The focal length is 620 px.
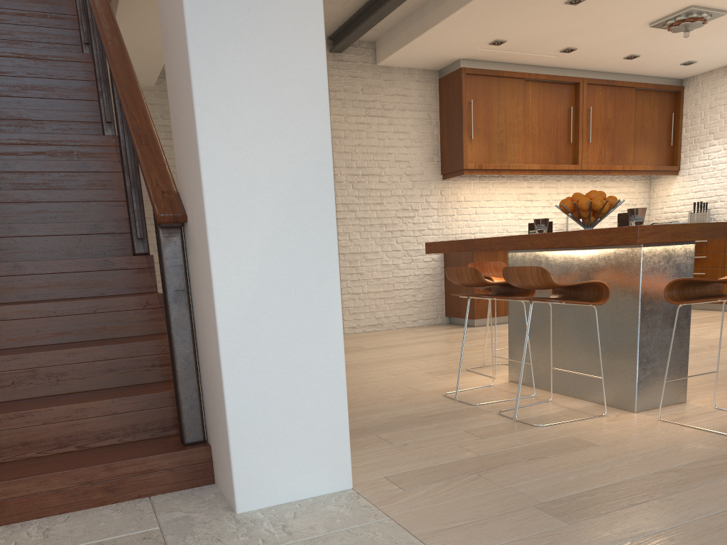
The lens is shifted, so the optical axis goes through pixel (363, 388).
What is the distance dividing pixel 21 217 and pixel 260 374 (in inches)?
82.7

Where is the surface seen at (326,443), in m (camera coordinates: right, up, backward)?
(-0.14, -0.21, -2.26)

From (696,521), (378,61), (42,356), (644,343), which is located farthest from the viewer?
(378,61)

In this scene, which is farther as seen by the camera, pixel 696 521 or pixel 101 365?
pixel 101 365

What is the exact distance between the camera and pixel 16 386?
8.40 ft

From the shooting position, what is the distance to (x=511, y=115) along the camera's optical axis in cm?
685

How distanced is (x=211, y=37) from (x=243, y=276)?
2.35 feet

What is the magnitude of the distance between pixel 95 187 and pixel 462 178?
15.2 feet

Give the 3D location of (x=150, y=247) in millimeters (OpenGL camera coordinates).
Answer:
(-977, 646, -2844)

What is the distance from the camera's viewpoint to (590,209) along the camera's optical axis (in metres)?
3.32

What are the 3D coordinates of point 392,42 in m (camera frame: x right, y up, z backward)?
(0.29, 3.44, -6.17)

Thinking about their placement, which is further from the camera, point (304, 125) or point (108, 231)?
point (108, 231)

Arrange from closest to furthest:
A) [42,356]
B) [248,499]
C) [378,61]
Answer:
1. [248,499]
2. [42,356]
3. [378,61]

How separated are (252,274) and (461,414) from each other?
163cm

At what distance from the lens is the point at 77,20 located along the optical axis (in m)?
5.18

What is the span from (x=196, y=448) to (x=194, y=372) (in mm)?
300

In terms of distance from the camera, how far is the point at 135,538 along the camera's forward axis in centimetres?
202

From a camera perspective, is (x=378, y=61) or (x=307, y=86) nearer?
(x=307, y=86)

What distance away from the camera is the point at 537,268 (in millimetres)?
2894

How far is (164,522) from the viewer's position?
83.7 inches

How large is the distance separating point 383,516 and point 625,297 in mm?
1843

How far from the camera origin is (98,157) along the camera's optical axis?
152 inches

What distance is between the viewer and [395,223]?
6937 millimetres
